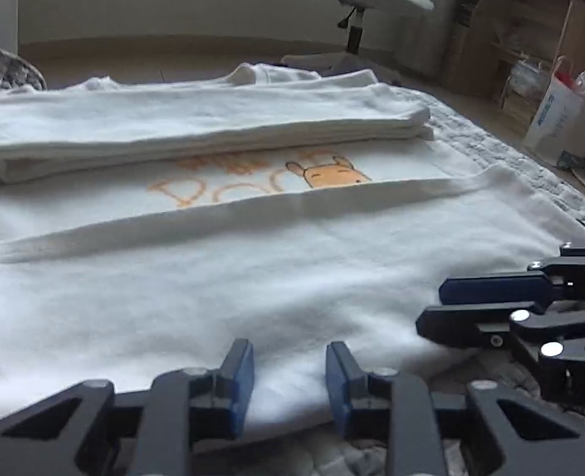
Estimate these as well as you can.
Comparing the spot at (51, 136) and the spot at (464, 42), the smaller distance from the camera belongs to the spot at (51, 136).
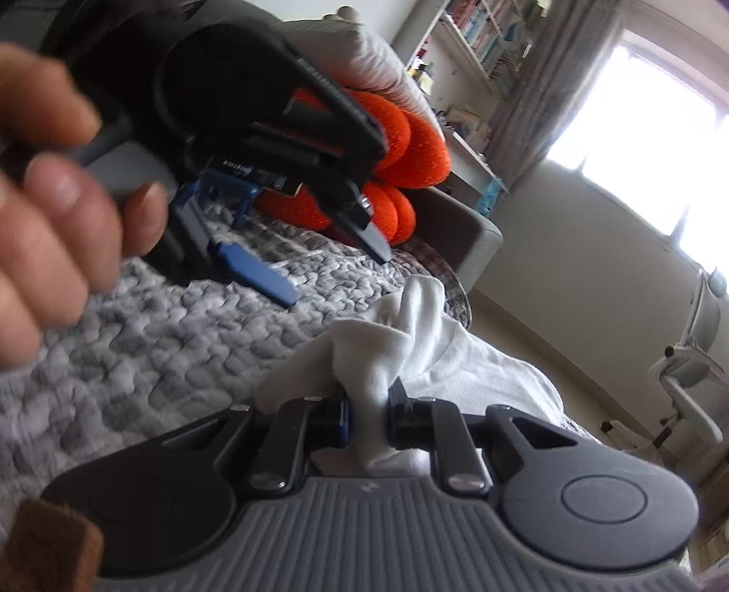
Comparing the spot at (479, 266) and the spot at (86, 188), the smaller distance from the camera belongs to the spot at (86, 188).
